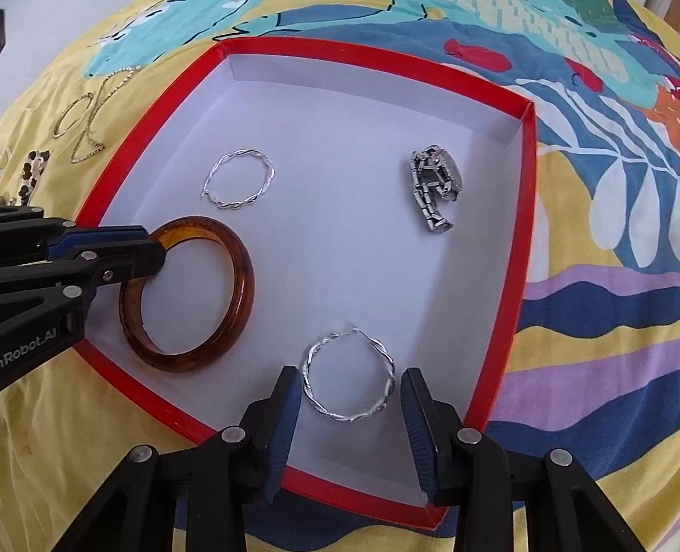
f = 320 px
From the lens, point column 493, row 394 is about 8.8 centimeters away.
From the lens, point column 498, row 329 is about 10.4 centimeters away.
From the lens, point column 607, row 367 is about 11.0 centimeters away.
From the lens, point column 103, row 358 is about 11.9 centimeters away.
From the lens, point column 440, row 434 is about 7.2 centimeters away.
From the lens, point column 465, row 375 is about 11.5 centimeters away.
